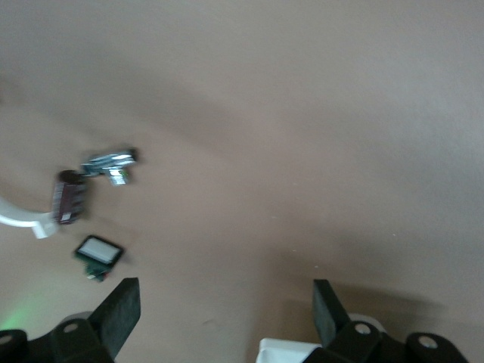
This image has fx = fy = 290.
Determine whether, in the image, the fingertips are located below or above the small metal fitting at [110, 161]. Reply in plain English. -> In the image, the fingertips are below the small metal fitting at [110, 161].
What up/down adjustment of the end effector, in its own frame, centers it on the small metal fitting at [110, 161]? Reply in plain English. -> Roughly 0.074 metres up.
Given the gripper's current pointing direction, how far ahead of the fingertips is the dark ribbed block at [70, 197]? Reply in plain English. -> 0.173 metres along the approach axis.
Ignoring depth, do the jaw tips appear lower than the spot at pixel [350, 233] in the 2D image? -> Yes.
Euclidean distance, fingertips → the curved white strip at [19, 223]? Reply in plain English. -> I'd put it at 0.335 metres.
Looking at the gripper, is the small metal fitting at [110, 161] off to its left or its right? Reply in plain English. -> Hmm, left.
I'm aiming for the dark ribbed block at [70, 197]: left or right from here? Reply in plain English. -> Left, that's it.
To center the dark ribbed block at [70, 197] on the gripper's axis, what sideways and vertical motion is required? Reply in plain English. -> The alignment correction needed for the dark ribbed block at [70, 197] in the tool frame is 0.189 metres left and 0.032 metres up.
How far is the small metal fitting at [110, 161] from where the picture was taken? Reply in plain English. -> The camera is 0.314 metres from the small metal fitting at [110, 161].
